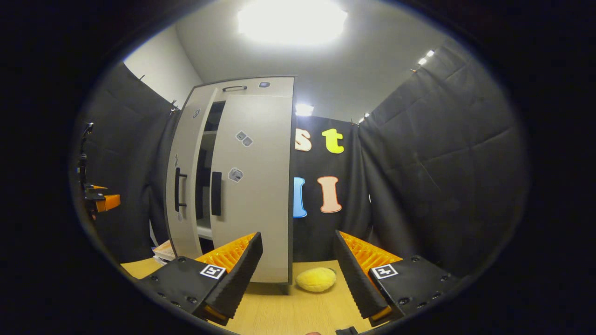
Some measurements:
(1) distance camera the surface at <253, 211>
[mm]
Solution: 425
(2) Checking: how far is the surface at <204, 91> from the surface at <339, 150>? [mm]
Solution: 1072
(3) whether the surface at <231, 270> is farther from the viewer than the yellow plush located at <315, 279>
(yes/no)
Solution: No
